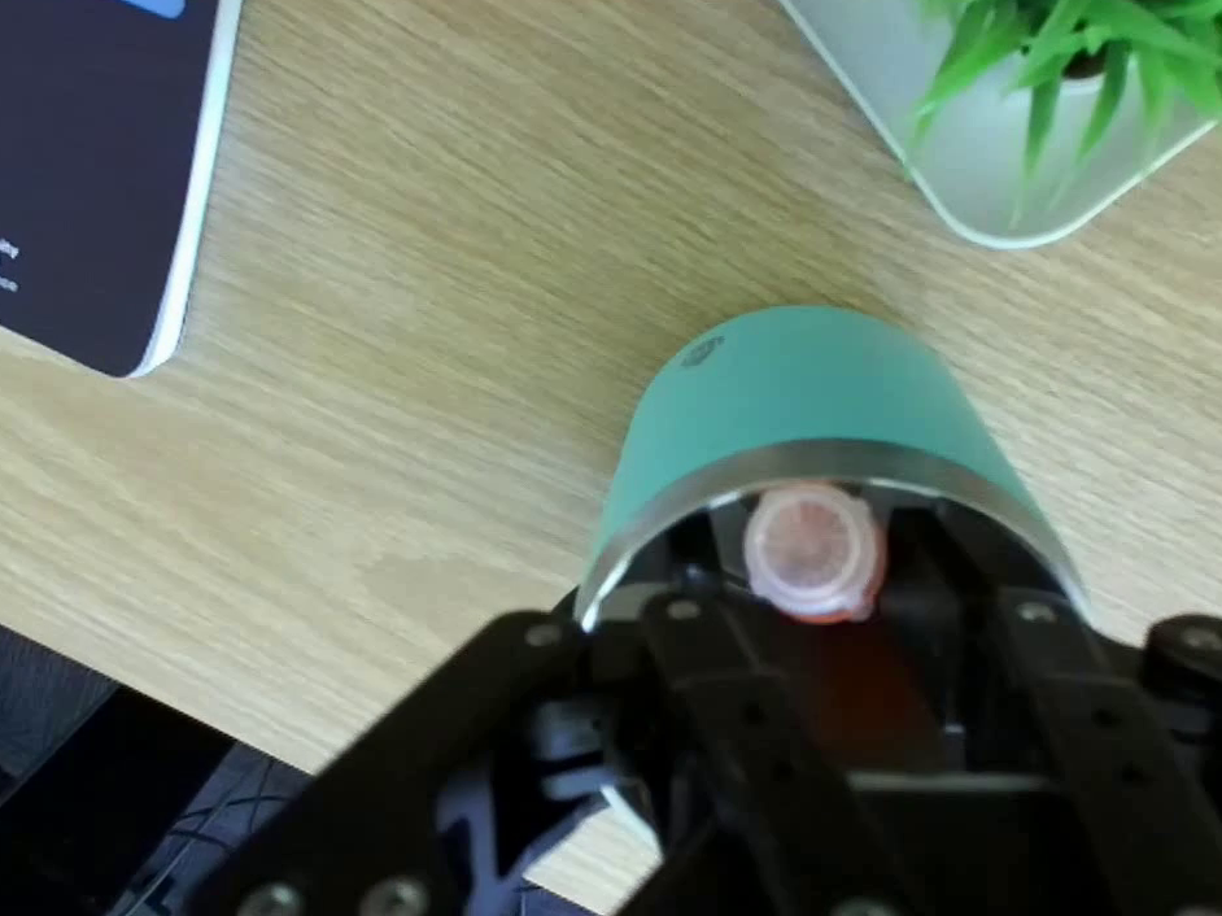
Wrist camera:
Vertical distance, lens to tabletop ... 9.4 inches
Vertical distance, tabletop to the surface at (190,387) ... 0.0 inches
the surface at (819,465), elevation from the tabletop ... 4.0 inches
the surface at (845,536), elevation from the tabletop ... 4.1 inches
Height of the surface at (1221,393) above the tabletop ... 0.0 inches
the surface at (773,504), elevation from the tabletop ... 4.1 inches
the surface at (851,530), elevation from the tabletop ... 4.1 inches
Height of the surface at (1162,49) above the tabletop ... 3.2 inches
